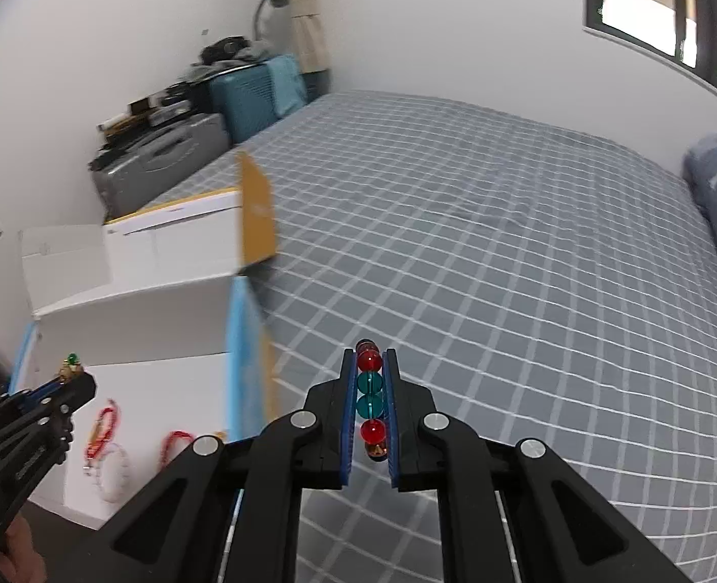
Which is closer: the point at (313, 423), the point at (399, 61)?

point at (313, 423)

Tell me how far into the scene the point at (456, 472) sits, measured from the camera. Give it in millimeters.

58

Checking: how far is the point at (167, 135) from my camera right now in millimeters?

729

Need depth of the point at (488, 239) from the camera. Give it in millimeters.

492

